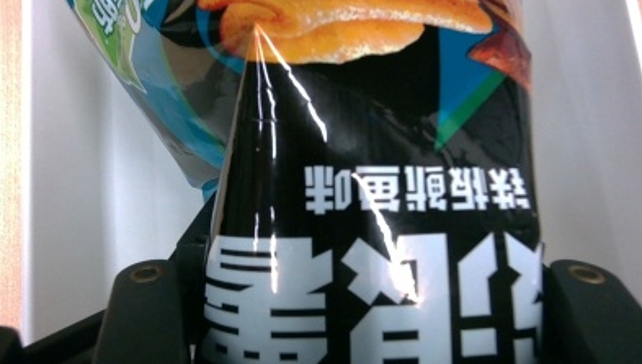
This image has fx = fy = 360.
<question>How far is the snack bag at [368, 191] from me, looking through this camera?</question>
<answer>The depth is 0.059 meters.</answer>
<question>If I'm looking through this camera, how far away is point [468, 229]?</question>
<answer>The camera is 0.061 meters from point [468, 229].</answer>
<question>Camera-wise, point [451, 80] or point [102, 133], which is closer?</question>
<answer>Point [451, 80], I think.</answer>
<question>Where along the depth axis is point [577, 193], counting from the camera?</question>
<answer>It's 0.140 meters away.</answer>
